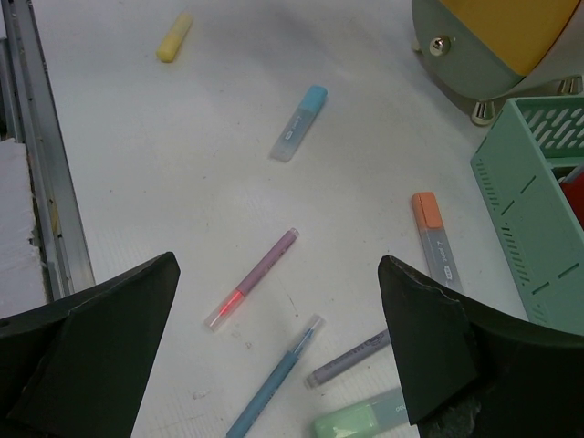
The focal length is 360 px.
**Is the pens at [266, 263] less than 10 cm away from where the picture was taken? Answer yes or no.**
no

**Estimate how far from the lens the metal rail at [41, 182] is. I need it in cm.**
40.9

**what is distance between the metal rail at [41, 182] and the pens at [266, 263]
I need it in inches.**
11.4

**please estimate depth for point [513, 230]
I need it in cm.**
32.5

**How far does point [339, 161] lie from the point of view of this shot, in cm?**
40.4

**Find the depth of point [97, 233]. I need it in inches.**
14.2

